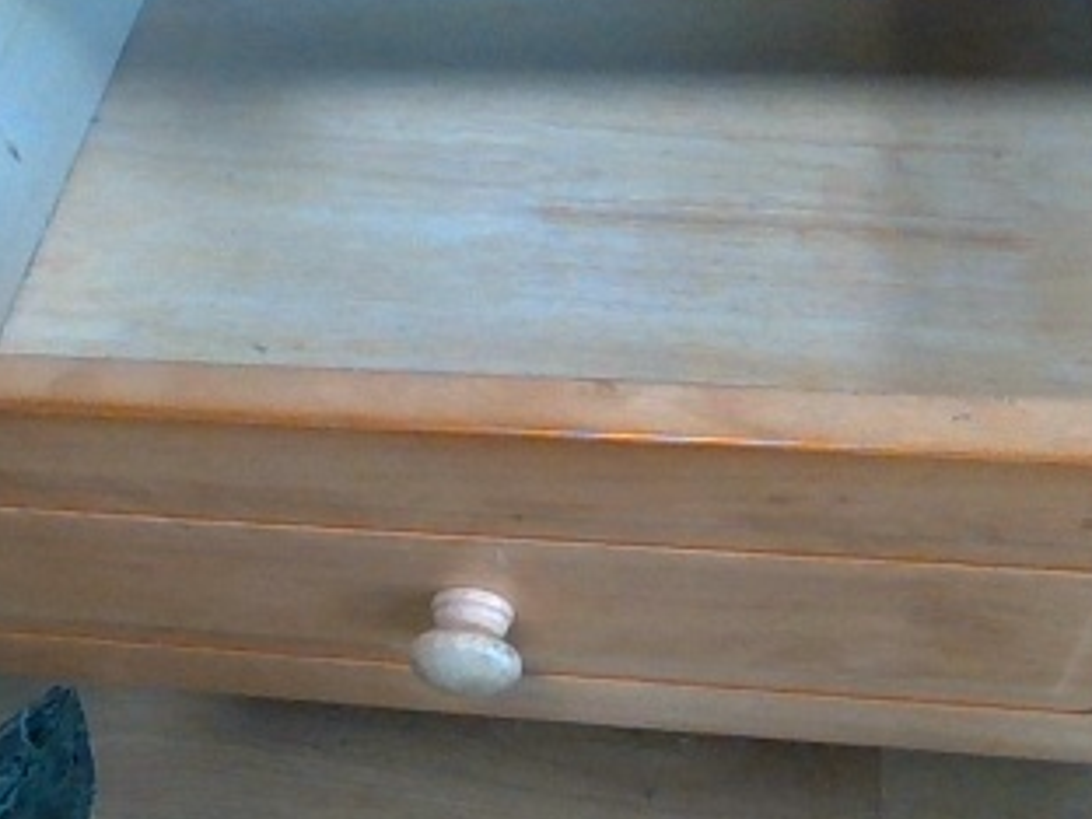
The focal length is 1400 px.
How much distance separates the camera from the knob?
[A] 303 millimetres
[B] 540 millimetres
[A] 303 millimetres
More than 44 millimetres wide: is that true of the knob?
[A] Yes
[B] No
[B] No
